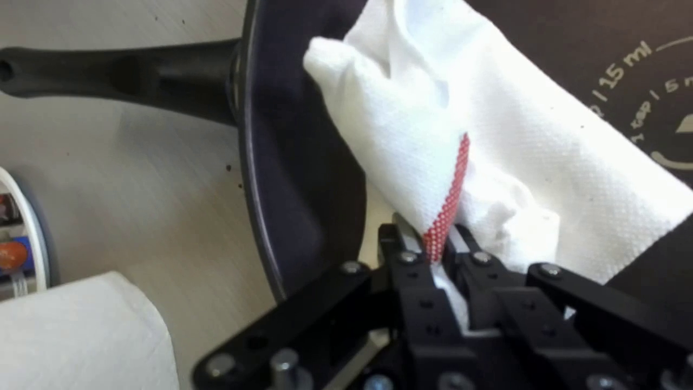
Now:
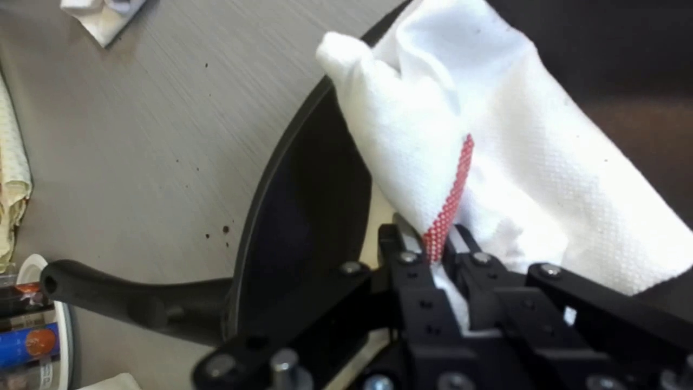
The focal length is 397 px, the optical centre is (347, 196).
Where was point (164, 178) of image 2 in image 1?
[137, 36]
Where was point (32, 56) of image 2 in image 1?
out of view
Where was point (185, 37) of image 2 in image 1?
out of view
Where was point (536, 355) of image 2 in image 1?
on the gripper
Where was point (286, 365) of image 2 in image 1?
on the gripper
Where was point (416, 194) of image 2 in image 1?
moved
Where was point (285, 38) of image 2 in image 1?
out of view
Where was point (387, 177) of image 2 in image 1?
moved
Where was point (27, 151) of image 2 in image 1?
out of view
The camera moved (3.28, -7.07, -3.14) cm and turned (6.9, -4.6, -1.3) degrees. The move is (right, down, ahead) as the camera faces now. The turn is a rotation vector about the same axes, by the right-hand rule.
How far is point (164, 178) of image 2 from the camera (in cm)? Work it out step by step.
Same point in image 1: (137, 36)
Lens distortion: small
Corrected for the turn = (137, 36) rotated by (-6.9, 4.6, 1.3) degrees = (186, 90)
Shift in y = 90 − 178 = -88 px
Pixels from centre = 90 − 196 = -106 px
Depth = (focal length × move down − pixels from centre × move ahead) ÷ shift = (397 × (-7.07) − (-106) × (-3.14)) ÷ (-88) = (-2806.79 − 332.84) ÷ (-88) = -3139.63 ÷ (-88) = 35.7 cm
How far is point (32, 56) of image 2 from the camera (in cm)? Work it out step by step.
Same point in image 1: out of view, so can't triangulate
Estimated depth ≈ 60.8 cm
